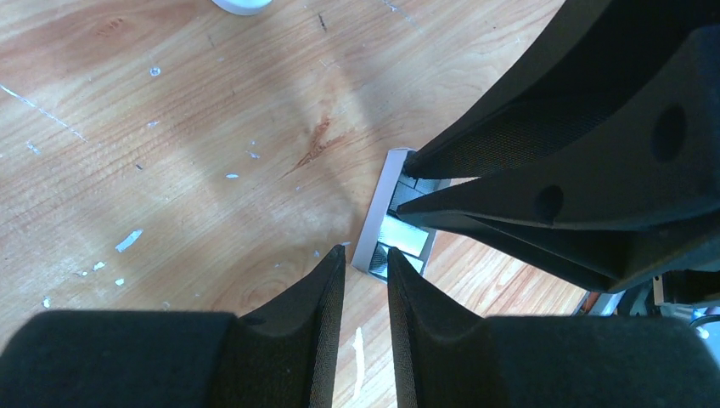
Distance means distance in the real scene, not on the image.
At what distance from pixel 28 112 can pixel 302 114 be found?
8.1 centimetres

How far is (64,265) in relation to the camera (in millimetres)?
107

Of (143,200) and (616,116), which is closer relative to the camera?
(616,116)

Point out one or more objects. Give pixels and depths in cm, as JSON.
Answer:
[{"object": "pale box", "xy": [376, 212], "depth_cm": 15.8}]

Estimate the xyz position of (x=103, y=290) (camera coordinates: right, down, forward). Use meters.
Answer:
(-0.082, 0.026, 0.113)

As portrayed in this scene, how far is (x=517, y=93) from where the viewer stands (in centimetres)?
9.9

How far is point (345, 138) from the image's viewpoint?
15.4 centimetres

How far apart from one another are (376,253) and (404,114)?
0.214 ft

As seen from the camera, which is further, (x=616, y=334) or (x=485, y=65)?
(x=485, y=65)

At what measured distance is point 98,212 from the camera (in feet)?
0.36

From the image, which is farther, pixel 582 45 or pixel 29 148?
pixel 29 148

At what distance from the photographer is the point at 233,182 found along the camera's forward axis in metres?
0.13

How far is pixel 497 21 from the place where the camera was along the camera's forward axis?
7.80 inches

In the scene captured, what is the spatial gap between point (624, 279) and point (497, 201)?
1.67 inches

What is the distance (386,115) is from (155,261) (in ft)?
0.35

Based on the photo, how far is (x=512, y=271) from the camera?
0.22 metres

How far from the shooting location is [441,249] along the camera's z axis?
18.7cm

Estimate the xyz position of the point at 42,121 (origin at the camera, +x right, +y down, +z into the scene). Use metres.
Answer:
(-0.091, -0.024, 0.102)
